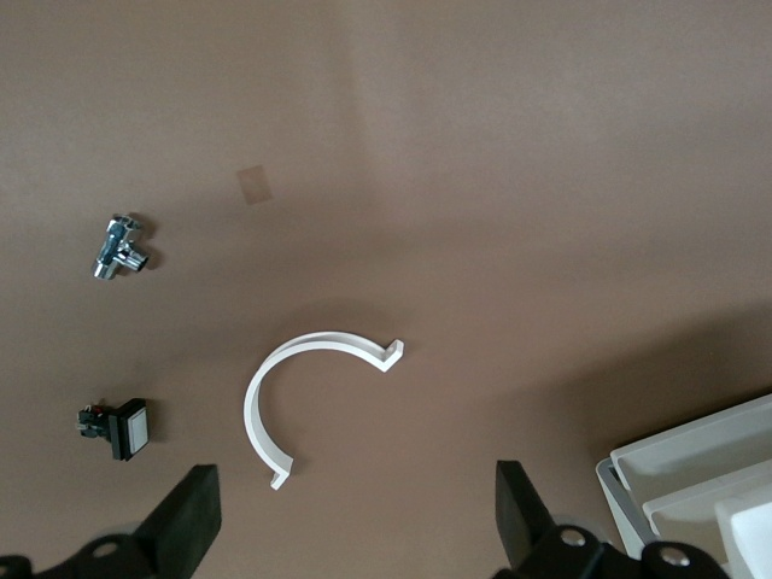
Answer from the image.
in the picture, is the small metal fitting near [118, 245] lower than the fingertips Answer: No.
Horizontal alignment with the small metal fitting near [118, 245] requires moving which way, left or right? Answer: Left.
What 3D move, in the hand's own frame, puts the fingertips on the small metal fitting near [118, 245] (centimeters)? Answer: Left 22.5 cm, up 8.4 cm, forward 24.5 cm.
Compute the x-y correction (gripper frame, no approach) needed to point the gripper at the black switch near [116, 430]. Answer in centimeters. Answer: Left 24.8 cm, down 8.9 cm.
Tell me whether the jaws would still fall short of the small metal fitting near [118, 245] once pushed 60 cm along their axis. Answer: No.
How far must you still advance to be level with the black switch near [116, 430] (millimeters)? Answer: 265 mm.
